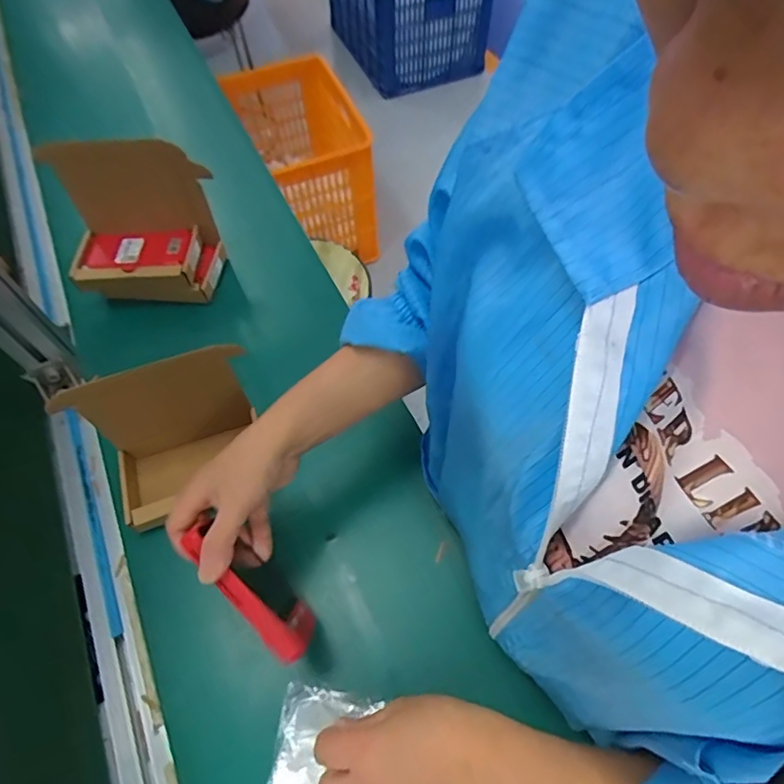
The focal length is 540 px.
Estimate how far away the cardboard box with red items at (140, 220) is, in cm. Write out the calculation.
Edges: (34, 148), (209, 301)
Physical size ~ 26.1 cm
Size in pixels = sqrt((209 - 34)**2 + (301 - 148)**2) = 232 px
Depth = focal length * physical size / size in pixels = 540 * 26.1 / 232 = 60.8 cm
